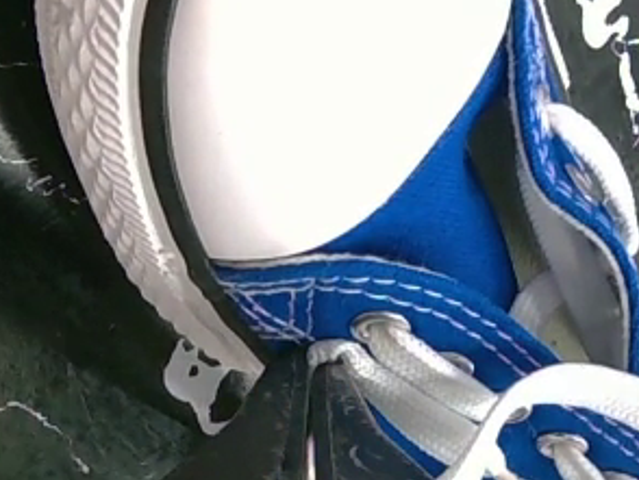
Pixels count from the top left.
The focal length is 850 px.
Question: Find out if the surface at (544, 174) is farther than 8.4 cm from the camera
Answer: Yes

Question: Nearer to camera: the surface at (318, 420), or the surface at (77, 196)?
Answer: The surface at (318, 420)

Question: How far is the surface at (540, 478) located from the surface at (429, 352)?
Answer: Around 4.5 cm

